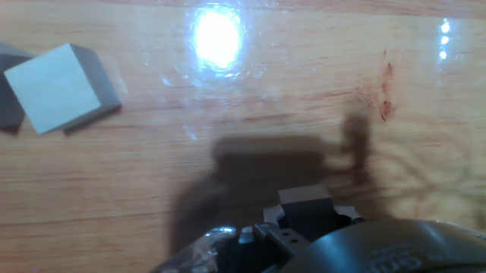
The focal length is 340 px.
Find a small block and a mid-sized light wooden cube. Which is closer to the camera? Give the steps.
Small block: pixel (307, 204), depth ≈ 16.0 cm
Mid-sized light wooden cube: pixel (57, 86), depth ≈ 24.1 cm
Depths: 16.0 < 24.1
Closer to the camera: small block
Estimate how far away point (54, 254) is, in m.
0.307
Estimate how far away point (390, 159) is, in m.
0.319
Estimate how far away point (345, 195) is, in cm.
32.0
